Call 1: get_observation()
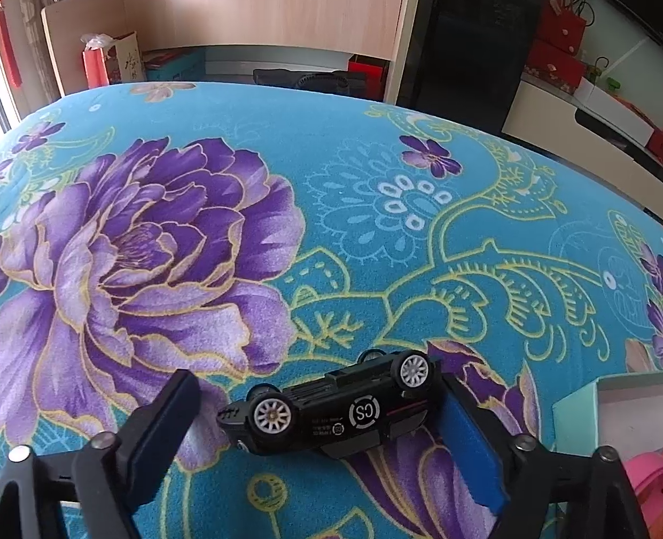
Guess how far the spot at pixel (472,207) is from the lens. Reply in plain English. The picture puts the spot at pixel (472,207) at a depth of 0.185 m.
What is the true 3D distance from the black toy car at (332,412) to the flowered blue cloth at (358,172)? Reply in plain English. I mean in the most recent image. The real-world distance between the black toy car at (332,412) and the flowered blue cloth at (358,172) is approximately 0.145 m.
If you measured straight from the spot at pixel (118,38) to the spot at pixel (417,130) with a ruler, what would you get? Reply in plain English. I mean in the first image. The spot at pixel (118,38) and the spot at pixel (417,130) sit about 1.297 m from each other.
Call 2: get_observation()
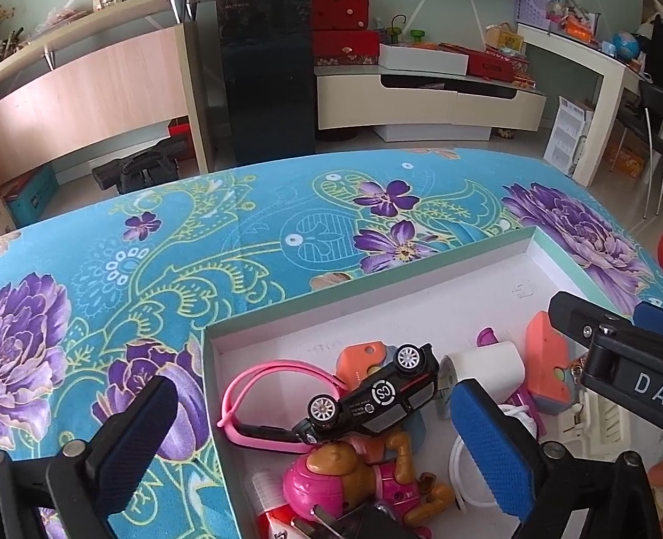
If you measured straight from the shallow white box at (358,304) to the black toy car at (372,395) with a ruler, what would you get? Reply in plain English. Straight-line distance, the shallow white box at (358,304) to the black toy car at (372,395): 0.100 m.
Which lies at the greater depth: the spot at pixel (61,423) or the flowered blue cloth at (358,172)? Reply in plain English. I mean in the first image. Of the spot at pixel (61,423) and the flowered blue cloth at (358,172), the one farther from the camera is the flowered blue cloth at (358,172).
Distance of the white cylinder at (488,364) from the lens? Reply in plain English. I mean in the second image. Relative to the camera, the white cylinder at (488,364) sits at a depth of 0.152 m.
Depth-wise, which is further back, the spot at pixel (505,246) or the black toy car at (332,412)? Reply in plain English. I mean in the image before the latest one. Between the spot at pixel (505,246) and the black toy car at (332,412), the greater distance from the camera belongs to the spot at pixel (505,246).
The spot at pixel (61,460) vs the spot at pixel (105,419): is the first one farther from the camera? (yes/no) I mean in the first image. no
